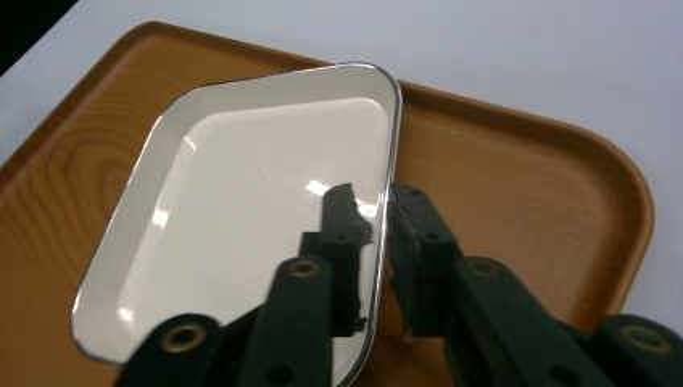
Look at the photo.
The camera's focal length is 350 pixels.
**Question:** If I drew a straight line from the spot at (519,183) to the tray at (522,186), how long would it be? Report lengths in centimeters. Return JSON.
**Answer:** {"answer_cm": 0.2}

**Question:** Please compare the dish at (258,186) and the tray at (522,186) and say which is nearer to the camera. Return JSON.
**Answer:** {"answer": "tray"}

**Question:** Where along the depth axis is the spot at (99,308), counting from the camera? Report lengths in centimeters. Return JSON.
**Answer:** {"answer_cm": 17.1}

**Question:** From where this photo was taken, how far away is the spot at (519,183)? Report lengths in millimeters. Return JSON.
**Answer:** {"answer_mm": 136}

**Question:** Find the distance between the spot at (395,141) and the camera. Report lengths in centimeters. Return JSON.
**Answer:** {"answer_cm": 14.2}

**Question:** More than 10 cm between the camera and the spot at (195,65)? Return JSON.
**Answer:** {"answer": true}

